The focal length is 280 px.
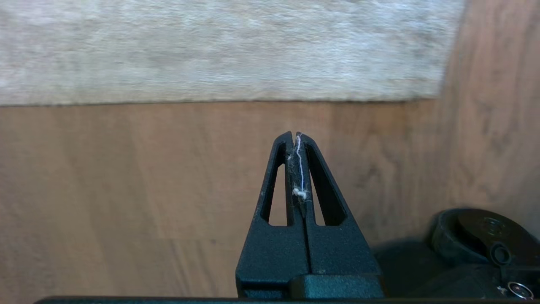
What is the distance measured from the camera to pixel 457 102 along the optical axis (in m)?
0.423

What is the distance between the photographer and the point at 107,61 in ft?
1.335

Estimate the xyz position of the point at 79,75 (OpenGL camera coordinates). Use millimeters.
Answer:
(-292, 123, -418)

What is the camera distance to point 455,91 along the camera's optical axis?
416 millimetres

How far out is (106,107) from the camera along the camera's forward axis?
1.463 ft

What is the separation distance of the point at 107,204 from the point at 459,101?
25.25 inches

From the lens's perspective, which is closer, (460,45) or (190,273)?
(460,45)

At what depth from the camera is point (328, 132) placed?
45.2 cm

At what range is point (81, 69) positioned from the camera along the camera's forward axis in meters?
0.413

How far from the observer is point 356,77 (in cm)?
39.0

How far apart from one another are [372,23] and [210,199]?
1.266 ft

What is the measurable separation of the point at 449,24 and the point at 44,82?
596 millimetres

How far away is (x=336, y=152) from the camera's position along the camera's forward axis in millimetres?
466

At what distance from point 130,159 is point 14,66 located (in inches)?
8.36

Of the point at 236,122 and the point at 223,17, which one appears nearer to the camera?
the point at 223,17

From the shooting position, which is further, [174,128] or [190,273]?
[190,273]

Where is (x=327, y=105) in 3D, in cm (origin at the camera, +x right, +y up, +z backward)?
(8.9, 7.9, -43.2)

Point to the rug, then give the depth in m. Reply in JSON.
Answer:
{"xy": [220, 46], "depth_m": 0.392}
